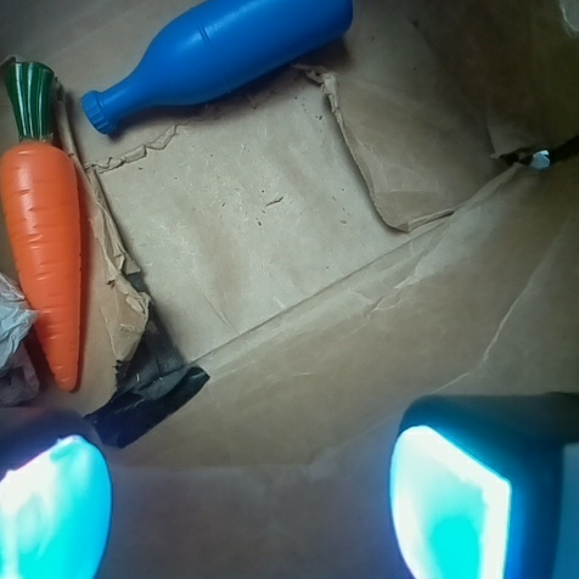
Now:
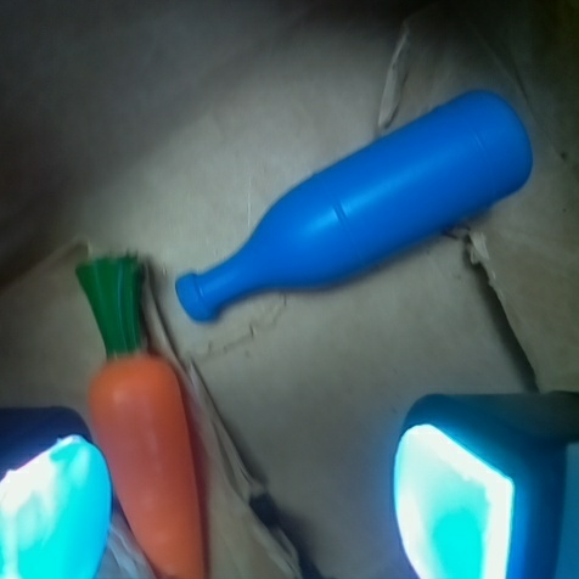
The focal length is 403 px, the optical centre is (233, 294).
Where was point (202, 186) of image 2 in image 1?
[117, 36]
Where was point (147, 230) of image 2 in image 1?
[71, 68]
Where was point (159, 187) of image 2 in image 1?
[84, 36]
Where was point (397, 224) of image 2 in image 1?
[248, 42]
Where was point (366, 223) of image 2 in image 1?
[224, 40]
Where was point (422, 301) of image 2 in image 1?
[286, 132]
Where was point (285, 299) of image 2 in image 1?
[175, 128]
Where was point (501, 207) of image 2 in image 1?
[358, 62]
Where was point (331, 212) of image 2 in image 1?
[198, 31]
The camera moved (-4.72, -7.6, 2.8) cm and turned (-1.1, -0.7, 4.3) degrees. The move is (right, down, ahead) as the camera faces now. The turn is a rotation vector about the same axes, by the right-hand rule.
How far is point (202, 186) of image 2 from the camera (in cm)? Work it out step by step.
Match in image 1: (117, 36)
Lens distortion: too large to triangulate
Estimated depth ≈ 14.4 cm
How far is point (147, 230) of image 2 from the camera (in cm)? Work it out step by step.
Match in image 1: (71, 68)
Lens distortion: too large to triangulate
Estimated depth ≈ 14.5 cm
